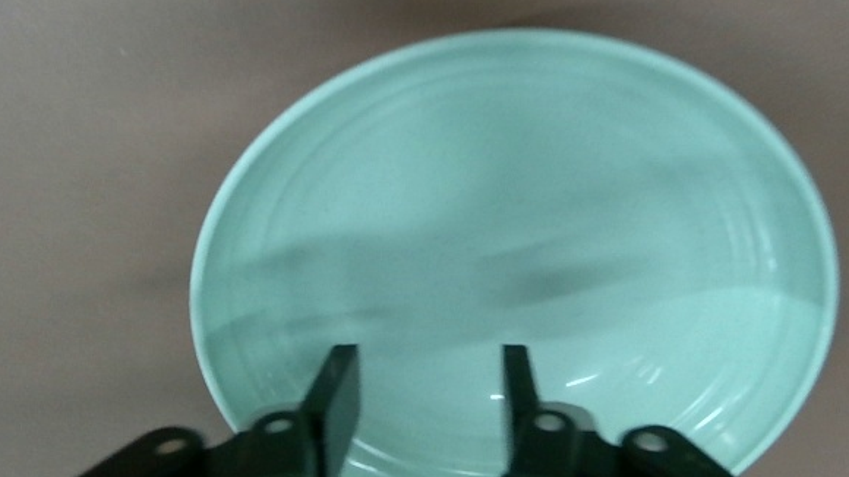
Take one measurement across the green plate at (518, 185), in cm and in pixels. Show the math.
Real size ≈ 18.5 cm
Opposite edges: (190, 306), (831, 225)
Size in pixels = sqrt((831 - 190)^2 + (306 - 225)^2) = 646 px
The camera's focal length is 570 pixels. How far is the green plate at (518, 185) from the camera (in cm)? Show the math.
Distance = focal length * real size / size in pixels = 570 * 18.5 / 646 = 16.3 cm
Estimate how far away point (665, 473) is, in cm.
9.9
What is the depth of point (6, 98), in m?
0.168
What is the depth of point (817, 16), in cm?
16.1
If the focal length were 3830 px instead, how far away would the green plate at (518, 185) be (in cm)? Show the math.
Distance = focal length * real size / size in pixels = 3830 * 18.5 / 646 = 109.7 cm
